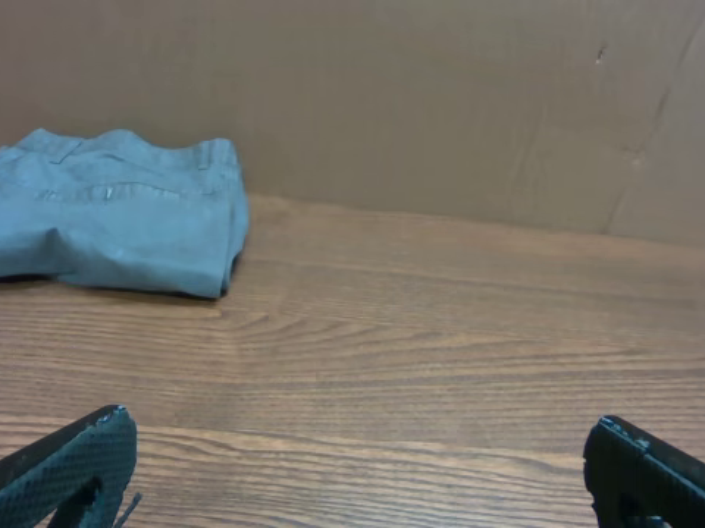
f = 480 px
(1) depth check: the surface at column 99, row 49 vs the surface at column 281, row 455, which is farther
Solution: The surface at column 99, row 49 is deeper.
(2) In this picture, how far from the camera is the surface at column 417, row 456? Roughly is fine.
Solution: 11 inches or so.
(3) Is the surface at column 188, row 244 farther from the camera than the surface at column 439, row 411, or is it the other way around?
Solution: The surface at column 188, row 244.
(4) I'm checking: the surface at column 345, row 25 further than 40 inches from the camera? Write 1 for yes and 0 for no.
Solution: 0
(5) What's the distance to the surface at column 119, row 257 from the camera position? Roughly is fine.
Solution: The depth is 15 inches.
